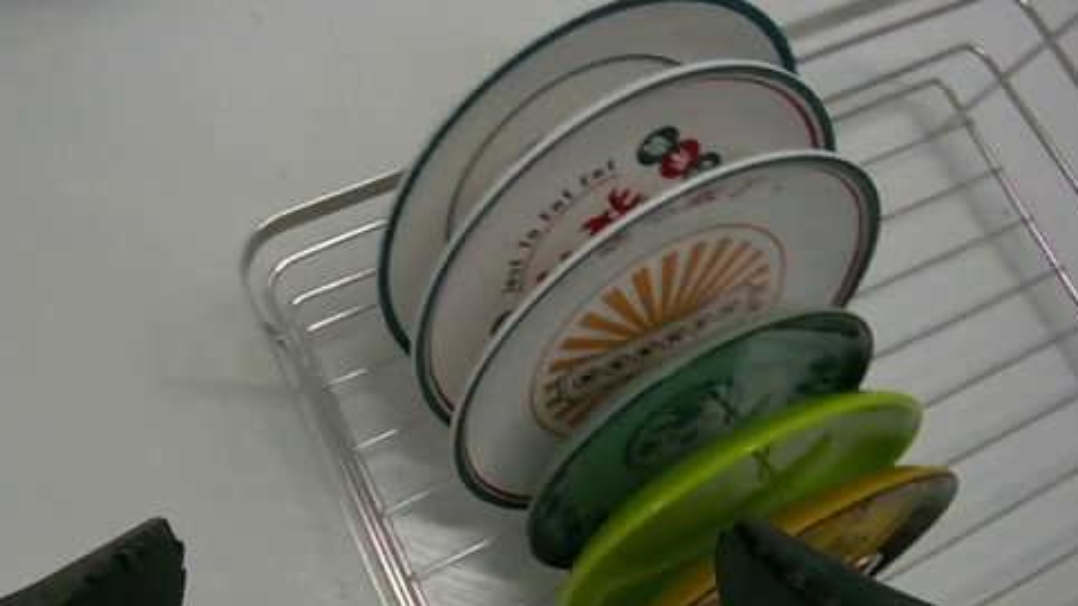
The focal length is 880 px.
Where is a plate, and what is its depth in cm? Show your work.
Pixel: (772, 361)
Opposite edges: (529, 517), (855, 316)
Apparent span = sqrt((855 - 529)**2 + (517 - 316)**2) = 383 px
Real span ~ 13.1 cm
Depth = focal length * real span / apparent span = 880 * 13.1 / 383 = 30.1 cm
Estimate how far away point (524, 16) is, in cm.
46.4
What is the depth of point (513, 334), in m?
0.272
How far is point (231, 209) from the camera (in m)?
0.416
